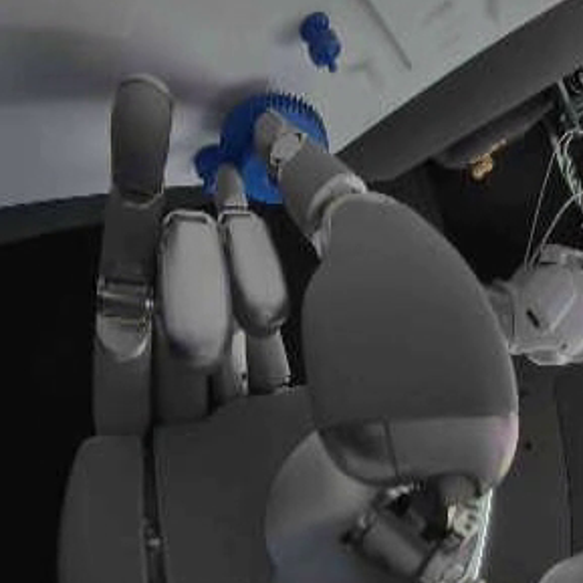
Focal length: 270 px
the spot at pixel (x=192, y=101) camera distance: 0.11 m
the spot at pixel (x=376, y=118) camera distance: 0.23 m
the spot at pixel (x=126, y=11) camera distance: 0.05 m
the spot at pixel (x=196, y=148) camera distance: 0.14 m
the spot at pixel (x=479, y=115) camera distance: 0.40 m
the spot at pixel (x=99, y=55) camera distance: 0.06 m
